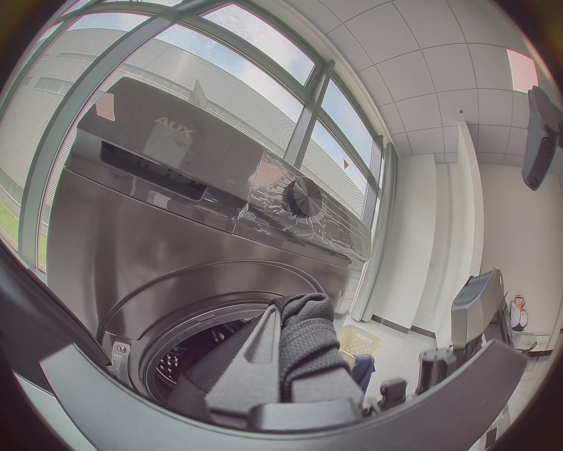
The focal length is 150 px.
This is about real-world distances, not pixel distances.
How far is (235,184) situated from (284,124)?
4.160ft

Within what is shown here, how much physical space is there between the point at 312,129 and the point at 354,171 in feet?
2.901

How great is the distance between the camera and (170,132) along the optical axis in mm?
118

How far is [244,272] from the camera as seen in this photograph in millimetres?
192

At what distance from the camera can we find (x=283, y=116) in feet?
3.684

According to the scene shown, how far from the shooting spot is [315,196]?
22.4cm

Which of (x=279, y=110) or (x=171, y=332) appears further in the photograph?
(x=279, y=110)

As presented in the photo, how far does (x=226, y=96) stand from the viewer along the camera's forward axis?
83.7 cm

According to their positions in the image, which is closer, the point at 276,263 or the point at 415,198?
the point at 276,263

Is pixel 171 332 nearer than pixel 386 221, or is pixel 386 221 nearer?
pixel 171 332

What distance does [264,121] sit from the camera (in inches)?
41.01

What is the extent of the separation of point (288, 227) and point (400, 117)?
8.610 ft

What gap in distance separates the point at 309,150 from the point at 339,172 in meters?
0.490

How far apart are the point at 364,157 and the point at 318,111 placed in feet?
3.615

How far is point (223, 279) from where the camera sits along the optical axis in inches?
6.97

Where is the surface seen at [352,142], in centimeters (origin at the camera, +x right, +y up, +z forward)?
(88.1, 101.7, 164.2)

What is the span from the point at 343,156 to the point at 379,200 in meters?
1.007

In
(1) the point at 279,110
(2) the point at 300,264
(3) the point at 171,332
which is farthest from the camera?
(1) the point at 279,110

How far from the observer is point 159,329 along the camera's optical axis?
0.131 m

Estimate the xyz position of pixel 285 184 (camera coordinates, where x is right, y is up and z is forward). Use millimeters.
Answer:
(6, 56, 208)

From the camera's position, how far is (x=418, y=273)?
1.547m

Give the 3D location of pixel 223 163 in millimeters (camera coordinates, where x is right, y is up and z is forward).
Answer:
(-63, 67, 153)

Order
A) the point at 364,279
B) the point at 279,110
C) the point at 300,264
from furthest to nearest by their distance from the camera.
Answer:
the point at 364,279 → the point at 279,110 → the point at 300,264
